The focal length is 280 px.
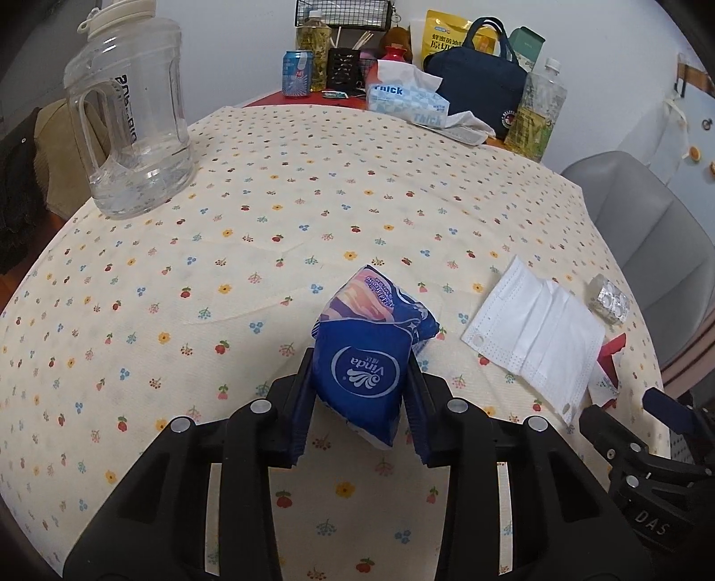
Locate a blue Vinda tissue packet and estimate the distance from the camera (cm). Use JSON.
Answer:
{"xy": [367, 353], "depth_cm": 10.1}

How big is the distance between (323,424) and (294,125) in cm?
38.4

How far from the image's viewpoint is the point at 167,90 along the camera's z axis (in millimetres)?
148

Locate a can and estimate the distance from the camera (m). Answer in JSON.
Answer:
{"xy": [297, 74], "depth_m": 0.444}

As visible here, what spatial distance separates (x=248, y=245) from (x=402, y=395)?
138 mm

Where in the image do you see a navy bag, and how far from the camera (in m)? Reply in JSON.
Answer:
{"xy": [483, 76], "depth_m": 0.392}

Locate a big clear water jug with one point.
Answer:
[130,125]

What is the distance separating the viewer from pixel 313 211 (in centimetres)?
20.8

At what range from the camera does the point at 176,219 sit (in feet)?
0.611

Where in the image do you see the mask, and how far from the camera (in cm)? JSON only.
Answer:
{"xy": [536, 340], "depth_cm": 14.4}

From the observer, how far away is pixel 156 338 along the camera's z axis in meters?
0.122

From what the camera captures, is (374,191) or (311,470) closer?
(311,470)

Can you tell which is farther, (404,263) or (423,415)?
(404,263)

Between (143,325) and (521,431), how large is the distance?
0.187 m

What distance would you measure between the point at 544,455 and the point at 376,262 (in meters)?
0.146

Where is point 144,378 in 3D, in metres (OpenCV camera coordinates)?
(-0.111, 0.048, 0.106)

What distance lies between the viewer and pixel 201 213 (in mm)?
194

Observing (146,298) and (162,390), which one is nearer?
(162,390)

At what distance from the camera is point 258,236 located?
18.2 centimetres

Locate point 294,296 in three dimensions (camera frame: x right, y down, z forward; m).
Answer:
(-0.036, 0.006, 0.153)

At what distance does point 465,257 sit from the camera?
195 mm

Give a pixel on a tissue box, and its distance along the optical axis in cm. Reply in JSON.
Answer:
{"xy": [407, 96], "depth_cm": 38.1}

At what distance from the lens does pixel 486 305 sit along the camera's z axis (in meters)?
0.157
